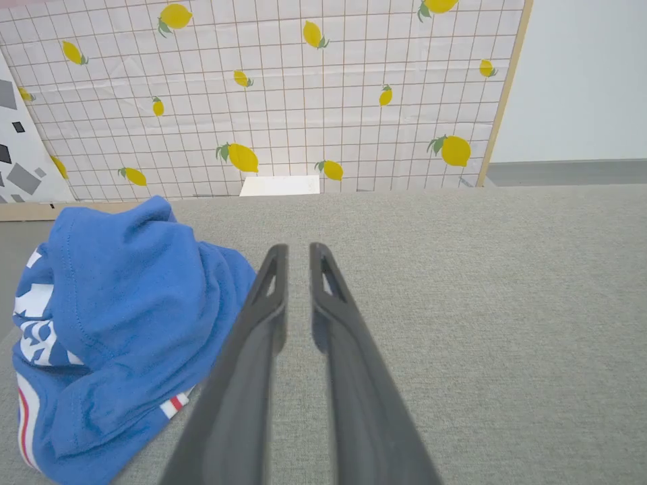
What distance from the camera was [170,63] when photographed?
0.70m

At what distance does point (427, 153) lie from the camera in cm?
86.0

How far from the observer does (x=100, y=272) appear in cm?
18.9

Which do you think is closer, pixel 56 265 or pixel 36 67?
pixel 56 265

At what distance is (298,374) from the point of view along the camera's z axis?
22.8cm

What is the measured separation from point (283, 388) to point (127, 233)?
5.73 inches

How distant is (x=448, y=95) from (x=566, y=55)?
380mm

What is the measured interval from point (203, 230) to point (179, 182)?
23.57 inches

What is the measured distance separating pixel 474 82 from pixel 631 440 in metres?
0.75

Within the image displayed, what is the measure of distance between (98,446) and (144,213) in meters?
0.15

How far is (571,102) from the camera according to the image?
95.2 centimetres

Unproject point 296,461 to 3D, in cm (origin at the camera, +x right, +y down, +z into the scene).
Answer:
(-1.6, 12.4, 18.9)

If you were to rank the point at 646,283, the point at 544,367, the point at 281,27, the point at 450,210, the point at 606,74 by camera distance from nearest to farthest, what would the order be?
the point at 544,367
the point at 646,283
the point at 450,210
the point at 281,27
the point at 606,74

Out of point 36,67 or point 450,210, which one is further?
point 36,67

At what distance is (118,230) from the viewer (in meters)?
0.20

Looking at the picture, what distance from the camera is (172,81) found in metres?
0.72

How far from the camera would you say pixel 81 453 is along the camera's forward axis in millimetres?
174

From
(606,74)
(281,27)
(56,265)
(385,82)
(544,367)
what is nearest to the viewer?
(56,265)

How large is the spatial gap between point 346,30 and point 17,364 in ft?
2.48

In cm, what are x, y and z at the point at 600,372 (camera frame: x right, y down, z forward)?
(18.0, 8.5, 23.3)

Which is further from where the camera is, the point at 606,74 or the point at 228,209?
the point at 606,74

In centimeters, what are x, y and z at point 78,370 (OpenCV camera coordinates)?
(-16.3, 8.7, 20.4)

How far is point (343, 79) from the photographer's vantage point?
2.428 ft
